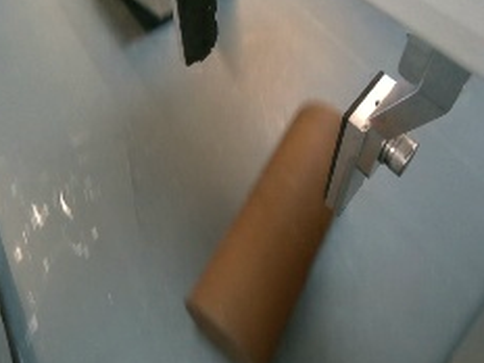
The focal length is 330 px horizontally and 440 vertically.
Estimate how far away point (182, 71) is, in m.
0.238
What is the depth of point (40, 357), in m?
0.154
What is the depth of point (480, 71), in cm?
6.0
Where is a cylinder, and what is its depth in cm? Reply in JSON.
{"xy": [245, 297], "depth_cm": 12.9}
